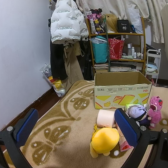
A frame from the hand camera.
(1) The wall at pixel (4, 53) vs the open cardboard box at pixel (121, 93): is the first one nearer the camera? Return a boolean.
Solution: False
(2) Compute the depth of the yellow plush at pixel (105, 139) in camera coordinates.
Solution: Approximately 8.4 inches
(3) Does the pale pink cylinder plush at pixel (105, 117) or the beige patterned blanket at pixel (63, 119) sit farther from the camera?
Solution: The beige patterned blanket
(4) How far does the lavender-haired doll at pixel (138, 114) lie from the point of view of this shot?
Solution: Approximately 9.5 inches
